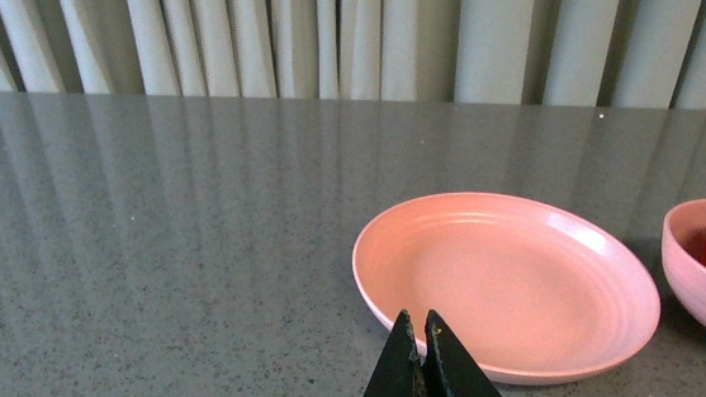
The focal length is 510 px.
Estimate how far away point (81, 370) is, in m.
0.29
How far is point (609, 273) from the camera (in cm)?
34.9
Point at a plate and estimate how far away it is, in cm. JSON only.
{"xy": [549, 302], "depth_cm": 33.9}
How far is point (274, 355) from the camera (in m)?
0.30
